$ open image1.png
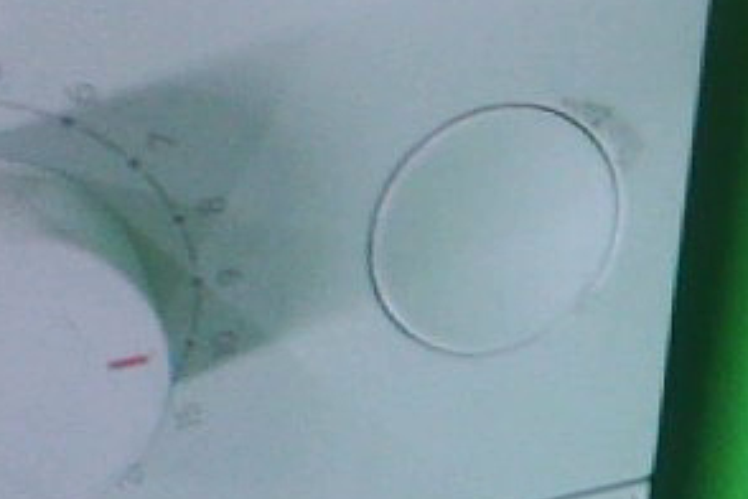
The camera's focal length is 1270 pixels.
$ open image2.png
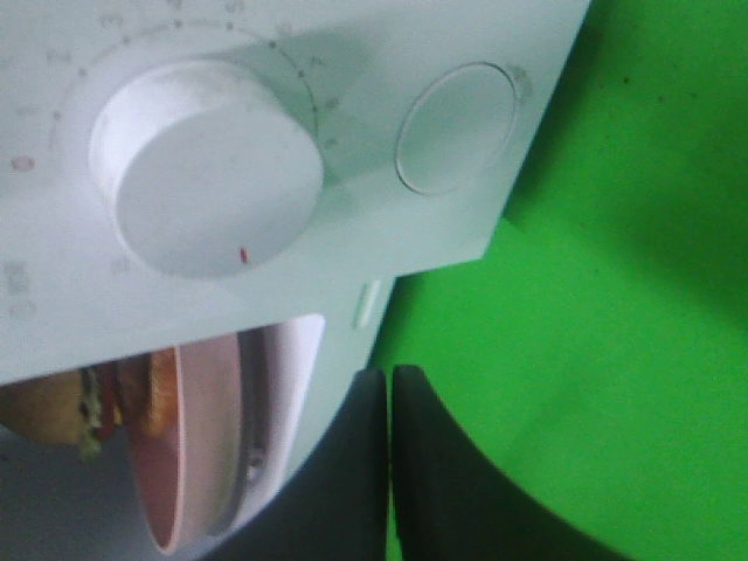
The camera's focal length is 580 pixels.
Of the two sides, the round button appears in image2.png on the left.
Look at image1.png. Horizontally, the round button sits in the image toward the right.
